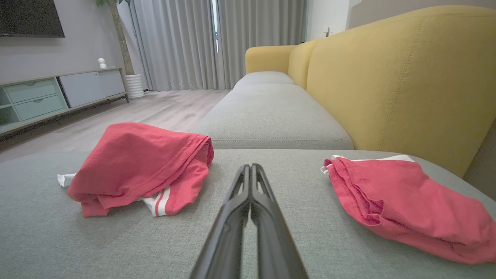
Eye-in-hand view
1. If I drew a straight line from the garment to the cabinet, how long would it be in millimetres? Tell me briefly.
That's roughly 2281 mm.
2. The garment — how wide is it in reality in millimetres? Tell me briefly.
Just about 109 mm.
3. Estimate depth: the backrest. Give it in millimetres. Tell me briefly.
The backrest sits about 448 mm away.
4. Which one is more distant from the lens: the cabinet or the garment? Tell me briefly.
the cabinet
